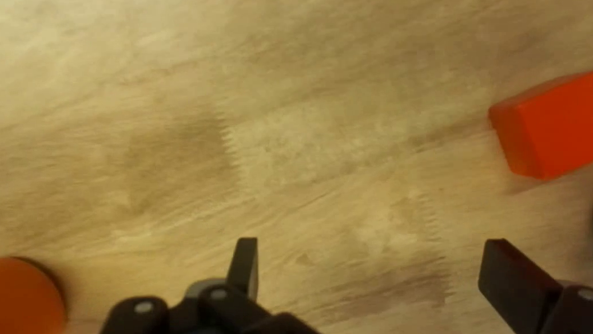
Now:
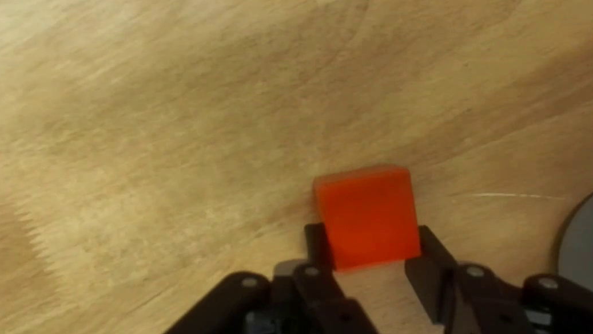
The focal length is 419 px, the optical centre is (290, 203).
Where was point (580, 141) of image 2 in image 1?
out of view
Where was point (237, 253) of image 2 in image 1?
[397, 165]
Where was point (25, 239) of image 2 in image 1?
[218, 136]
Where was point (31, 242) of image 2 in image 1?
[223, 138]
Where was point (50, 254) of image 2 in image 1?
[236, 150]
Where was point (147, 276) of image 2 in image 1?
[315, 179]
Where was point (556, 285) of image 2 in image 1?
on the gripper
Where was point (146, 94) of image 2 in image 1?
[337, 12]
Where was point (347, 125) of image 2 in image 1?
[519, 53]
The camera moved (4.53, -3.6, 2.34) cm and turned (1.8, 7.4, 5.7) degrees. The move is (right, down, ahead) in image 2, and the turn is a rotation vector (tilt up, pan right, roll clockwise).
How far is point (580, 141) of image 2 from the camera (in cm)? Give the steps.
Match in image 1: out of view, so can't triangulate
Depth by eye ≈ 18.1 cm
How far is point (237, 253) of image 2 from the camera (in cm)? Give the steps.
Match in image 1: (397, 165)
Lens distortion: small
With the camera's turn undone = (397, 165) rotated by (-1.8, -7.4, -5.7) degrees = (337, 171)
Parallax in x = 337 - 237 = 100 px
Pixels from centre = 337 - 290 = 47 px
Depth = (focal length * move right - pixels from centre * move ahead) / parallax = (419 * 4.53 - 47 * 2.34) / 100 = (1898.07 - 109.98) / 100 = 1788.09 / 100 = 17.9 cm
